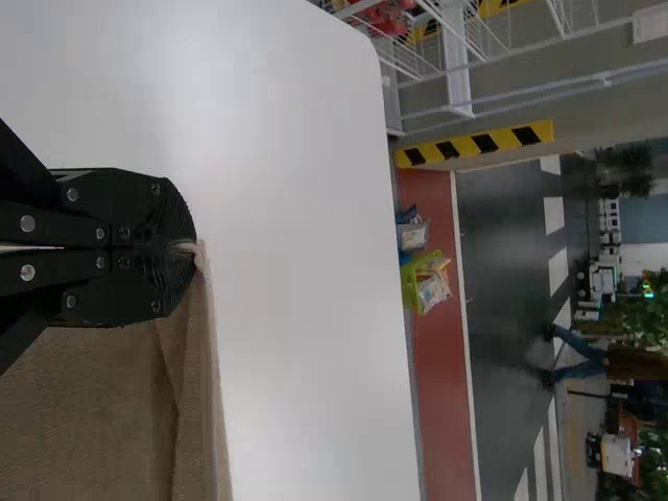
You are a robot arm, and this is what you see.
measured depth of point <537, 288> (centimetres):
524
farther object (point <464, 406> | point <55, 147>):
point <464, 406>
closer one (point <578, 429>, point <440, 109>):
point <440, 109>
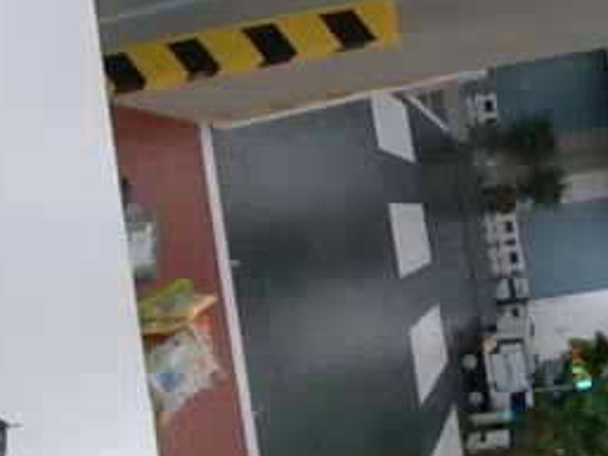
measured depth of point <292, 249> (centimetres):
402
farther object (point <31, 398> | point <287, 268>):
point <287, 268>
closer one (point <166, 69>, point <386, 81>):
point <166, 69>
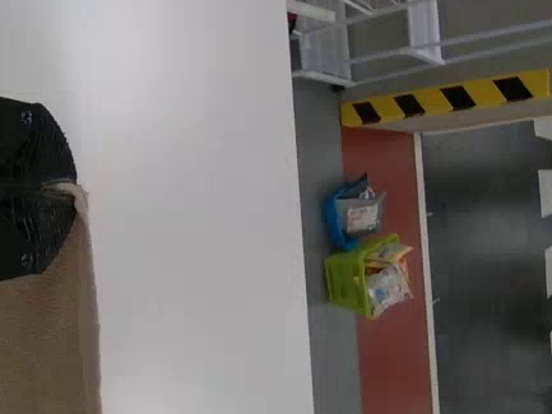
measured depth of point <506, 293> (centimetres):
442
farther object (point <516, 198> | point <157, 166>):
point <516, 198>
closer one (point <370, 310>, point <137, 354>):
point <137, 354>
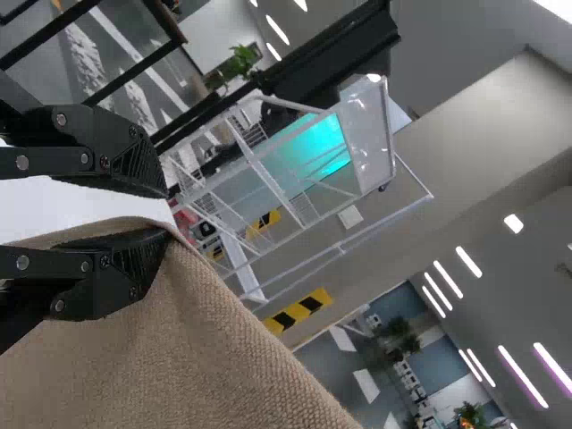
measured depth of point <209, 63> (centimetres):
1069
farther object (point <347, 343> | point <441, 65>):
point <347, 343>
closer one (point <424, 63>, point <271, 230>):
point <271, 230>
